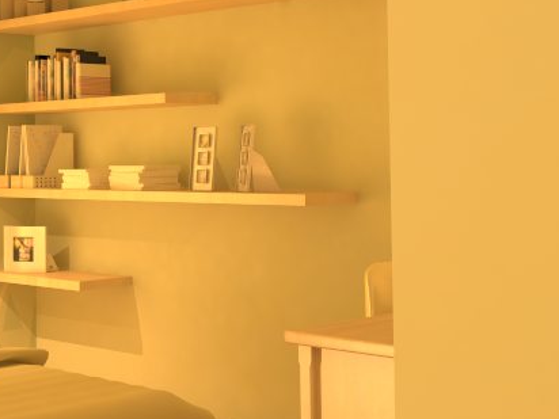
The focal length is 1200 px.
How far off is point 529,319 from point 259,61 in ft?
10.6

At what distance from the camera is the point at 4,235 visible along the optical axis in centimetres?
575

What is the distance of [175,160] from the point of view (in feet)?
17.2

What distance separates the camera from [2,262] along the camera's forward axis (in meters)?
5.86

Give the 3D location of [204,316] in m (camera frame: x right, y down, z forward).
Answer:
(-0.32, 0.45, 5.17)

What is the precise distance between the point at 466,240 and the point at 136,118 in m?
3.74

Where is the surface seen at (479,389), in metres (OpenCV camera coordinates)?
(0.29, 0.26, 1.83)

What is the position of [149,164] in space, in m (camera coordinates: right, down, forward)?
(-0.58, -0.20, 5.37)

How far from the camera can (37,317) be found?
19.7 ft

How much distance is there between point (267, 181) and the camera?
472 centimetres

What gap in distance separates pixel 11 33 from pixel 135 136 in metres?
0.94

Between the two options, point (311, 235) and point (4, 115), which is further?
point (4, 115)

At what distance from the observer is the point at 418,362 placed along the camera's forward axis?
190cm

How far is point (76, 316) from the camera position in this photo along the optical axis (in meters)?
5.79

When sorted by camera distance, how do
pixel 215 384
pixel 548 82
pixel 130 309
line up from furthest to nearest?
1. pixel 130 309
2. pixel 215 384
3. pixel 548 82

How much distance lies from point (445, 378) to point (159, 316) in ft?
11.8

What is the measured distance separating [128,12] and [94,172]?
72 cm

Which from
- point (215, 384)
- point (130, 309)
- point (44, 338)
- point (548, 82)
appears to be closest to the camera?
point (548, 82)

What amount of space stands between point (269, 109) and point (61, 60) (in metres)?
1.17

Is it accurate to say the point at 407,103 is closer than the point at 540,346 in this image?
No

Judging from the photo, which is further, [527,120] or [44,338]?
[44,338]

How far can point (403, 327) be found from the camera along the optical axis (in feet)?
6.30

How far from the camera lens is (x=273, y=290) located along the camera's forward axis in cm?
488
